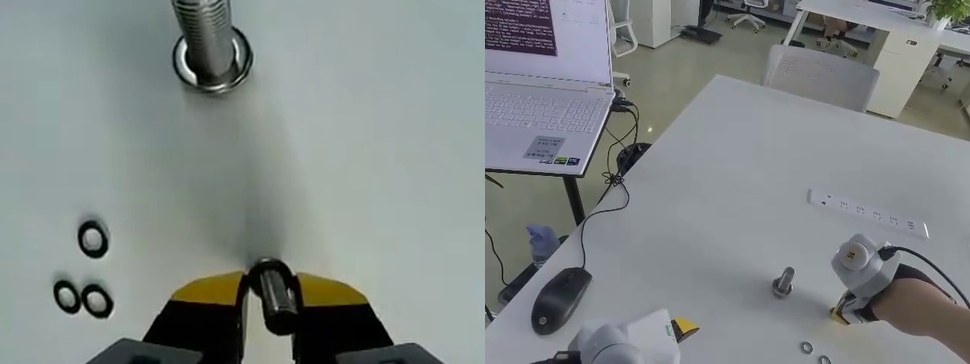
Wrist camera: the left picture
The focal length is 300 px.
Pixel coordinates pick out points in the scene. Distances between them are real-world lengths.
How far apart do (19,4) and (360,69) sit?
0.833ft

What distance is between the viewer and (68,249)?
138mm

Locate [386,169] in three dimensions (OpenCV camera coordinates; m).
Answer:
(0.072, -0.005, 0.139)

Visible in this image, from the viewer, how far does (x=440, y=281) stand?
133 millimetres

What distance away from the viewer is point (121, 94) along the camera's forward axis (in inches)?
5.68

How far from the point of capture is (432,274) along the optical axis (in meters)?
0.133

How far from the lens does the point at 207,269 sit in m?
0.136

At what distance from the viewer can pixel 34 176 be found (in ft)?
0.464

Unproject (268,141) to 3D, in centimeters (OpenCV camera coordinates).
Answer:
(1.2, -1.9, 14.1)

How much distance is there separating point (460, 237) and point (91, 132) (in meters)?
0.212

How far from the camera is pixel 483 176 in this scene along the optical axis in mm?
137

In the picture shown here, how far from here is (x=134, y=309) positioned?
13.5 centimetres

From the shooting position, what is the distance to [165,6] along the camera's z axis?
14.9 cm

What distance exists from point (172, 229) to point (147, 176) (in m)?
0.029

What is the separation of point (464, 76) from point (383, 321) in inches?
6.11

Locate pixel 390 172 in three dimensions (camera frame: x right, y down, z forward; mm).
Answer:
(75, -4, 139)

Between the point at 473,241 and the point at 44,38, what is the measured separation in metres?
0.297

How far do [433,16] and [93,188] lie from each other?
9.21 inches
